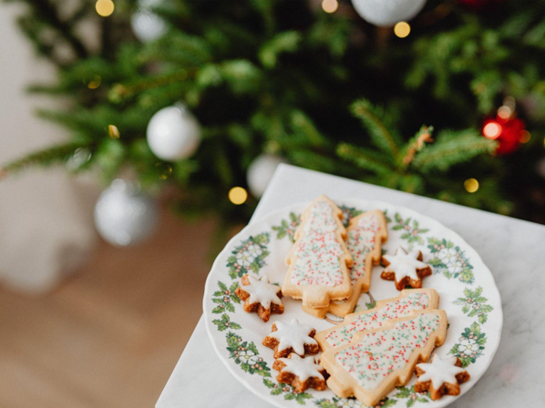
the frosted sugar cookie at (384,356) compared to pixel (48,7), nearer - the frosted sugar cookie at (384,356)
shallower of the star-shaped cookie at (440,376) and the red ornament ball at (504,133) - the star-shaped cookie
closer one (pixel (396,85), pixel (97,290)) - pixel (396,85)
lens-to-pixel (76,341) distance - 124.4 cm
